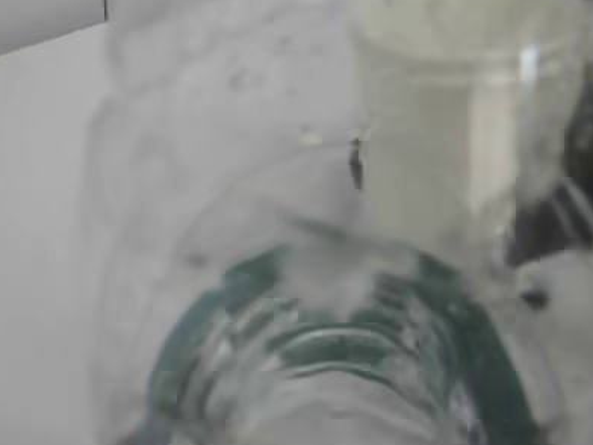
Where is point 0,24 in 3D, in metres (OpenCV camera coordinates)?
(-0.158, -0.106, 0.409)

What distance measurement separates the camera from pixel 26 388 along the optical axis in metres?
0.231

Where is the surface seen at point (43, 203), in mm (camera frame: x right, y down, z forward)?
(-102, -8, 305)

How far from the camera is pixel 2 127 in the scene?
343 millimetres

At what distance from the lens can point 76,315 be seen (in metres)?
0.261

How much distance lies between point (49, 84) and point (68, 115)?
31 mm

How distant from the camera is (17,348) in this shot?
9.57 inches

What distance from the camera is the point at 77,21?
1.453ft

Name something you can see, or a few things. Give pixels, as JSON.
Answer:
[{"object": "bottle", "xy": [336, 386]}]

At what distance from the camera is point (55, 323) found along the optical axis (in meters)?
0.256

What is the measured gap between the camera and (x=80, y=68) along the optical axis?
15.73 inches

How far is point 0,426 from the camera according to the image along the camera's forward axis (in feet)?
0.716
